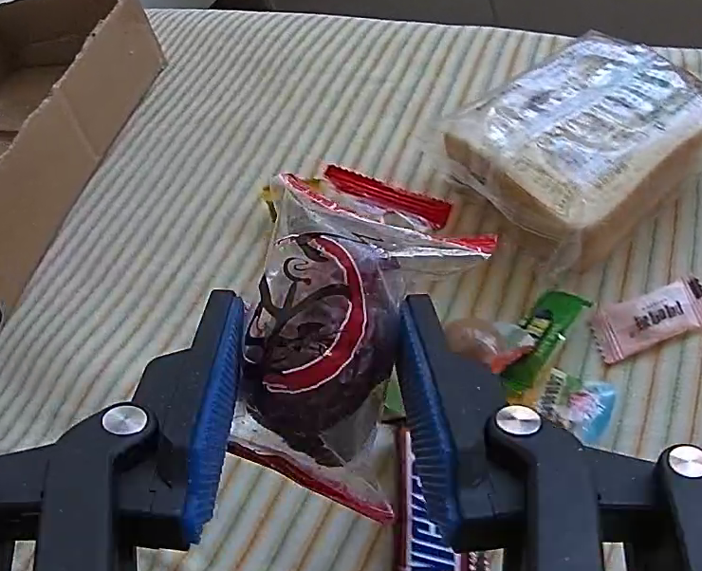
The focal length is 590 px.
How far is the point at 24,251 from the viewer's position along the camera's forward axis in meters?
0.27

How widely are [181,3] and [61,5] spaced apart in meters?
0.29

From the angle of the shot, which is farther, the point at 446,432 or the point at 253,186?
the point at 253,186

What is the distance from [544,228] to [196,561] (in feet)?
0.57

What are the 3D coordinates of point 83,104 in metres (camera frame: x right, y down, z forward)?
(-0.147, -0.094, 0.285)

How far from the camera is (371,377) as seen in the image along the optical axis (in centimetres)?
10.7

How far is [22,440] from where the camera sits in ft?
0.73

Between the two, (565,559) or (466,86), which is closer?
(565,559)

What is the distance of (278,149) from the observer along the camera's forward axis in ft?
0.96

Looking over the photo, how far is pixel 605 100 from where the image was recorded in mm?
218

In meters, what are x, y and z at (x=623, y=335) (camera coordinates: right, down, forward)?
(0.102, 0.023, 0.204)

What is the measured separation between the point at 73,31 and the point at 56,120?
0.14 meters

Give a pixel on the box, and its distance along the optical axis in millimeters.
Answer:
(81, 123), 287 millimeters

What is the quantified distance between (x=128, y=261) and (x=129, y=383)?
2.74 inches

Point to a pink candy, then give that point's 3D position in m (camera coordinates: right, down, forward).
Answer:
(650, 316), at (0.113, 0.016, 0.202)

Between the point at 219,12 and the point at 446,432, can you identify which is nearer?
the point at 446,432

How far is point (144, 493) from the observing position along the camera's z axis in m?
0.07

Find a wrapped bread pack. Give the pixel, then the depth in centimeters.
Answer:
(594, 150), 20.2 centimeters

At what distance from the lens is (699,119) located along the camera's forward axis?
7.94 inches

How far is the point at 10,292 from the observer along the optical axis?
26.0 cm
